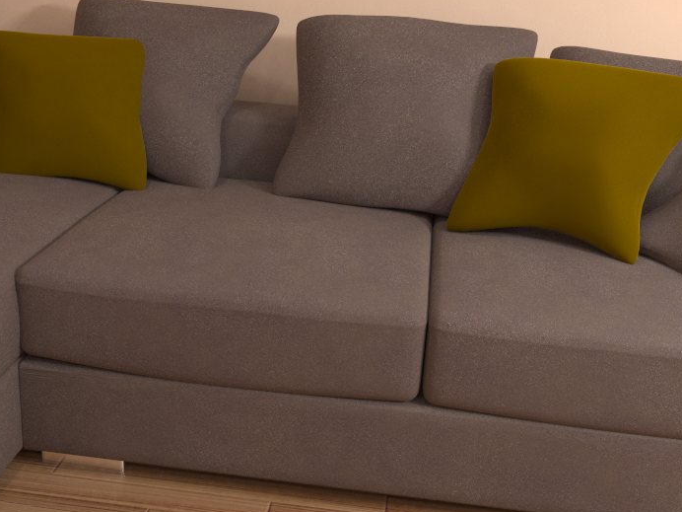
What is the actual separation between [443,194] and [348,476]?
90 cm

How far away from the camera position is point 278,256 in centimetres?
221

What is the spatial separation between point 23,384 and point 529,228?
57.4 inches

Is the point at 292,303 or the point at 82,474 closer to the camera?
the point at 292,303

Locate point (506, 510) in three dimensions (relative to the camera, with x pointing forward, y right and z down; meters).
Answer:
(2.24, 0.42, 0.64)

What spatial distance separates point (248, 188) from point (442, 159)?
0.65 metres

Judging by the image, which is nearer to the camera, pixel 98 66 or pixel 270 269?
pixel 270 269

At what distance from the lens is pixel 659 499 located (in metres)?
2.10

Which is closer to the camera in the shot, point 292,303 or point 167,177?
point 292,303

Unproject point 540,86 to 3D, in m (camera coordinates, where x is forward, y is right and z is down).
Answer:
(2.44, 0.56, -0.48)

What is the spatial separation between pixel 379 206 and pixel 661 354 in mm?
1005

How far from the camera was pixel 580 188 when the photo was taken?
2.32 m

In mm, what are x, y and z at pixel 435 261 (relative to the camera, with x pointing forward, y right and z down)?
(2341, 252, 15)

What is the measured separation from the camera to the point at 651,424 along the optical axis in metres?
2.02

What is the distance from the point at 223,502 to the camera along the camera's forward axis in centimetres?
220

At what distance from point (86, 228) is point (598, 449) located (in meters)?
1.43

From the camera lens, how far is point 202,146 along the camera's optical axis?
2789 mm

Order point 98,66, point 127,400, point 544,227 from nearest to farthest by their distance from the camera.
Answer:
point 127,400, point 544,227, point 98,66

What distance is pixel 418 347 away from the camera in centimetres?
204

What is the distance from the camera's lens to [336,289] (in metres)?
2.08

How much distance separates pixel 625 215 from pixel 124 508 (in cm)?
147

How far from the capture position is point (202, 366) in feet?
6.92

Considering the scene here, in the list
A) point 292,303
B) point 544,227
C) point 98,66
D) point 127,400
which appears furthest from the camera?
point 98,66
